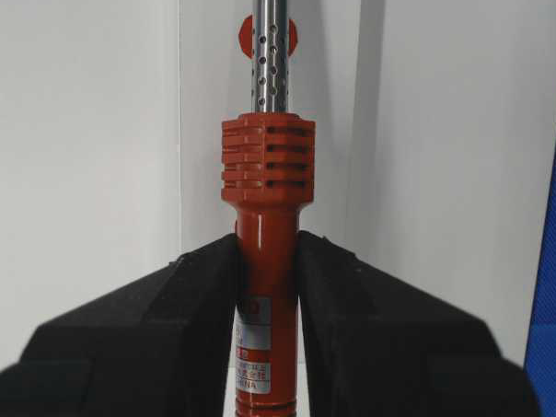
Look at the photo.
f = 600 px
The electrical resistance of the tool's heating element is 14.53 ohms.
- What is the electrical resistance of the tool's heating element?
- 14.53 ohms
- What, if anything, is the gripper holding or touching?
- a soldering iron
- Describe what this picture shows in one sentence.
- A red-handled tool with a perforated metal shaft is between two dark gripper fingers, above a pale surface with a strip of blue at the right edge.
- Which sits in front relative to the camera, point (133,361) or point (534,41)?
- point (133,361)
- Please report the distance between the lens and point (179,306).
- 9.2cm
- What's the distance from my viewpoint to the soldering iron seen at (265,202)?
- 14.8cm
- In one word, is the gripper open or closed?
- Closed
- distance from camera to point (434,167)?
- 22.2cm
